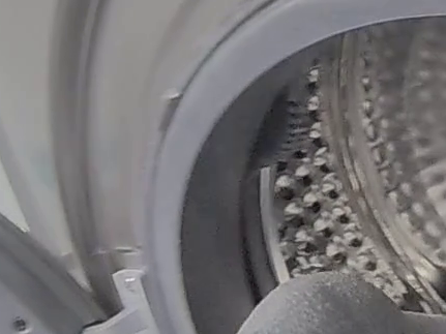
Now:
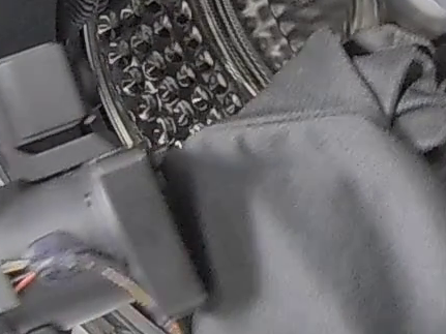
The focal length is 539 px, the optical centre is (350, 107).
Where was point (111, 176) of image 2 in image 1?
moved
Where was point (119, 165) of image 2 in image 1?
moved
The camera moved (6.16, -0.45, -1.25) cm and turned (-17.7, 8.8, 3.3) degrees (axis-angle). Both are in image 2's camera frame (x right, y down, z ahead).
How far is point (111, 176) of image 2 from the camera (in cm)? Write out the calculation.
In image 1: it moved, so can't triangulate
Estimated depth ≈ 14.3 cm
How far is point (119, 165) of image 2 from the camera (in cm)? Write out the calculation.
In image 1: it moved, so can't triangulate
Estimated depth ≈ 14.5 cm
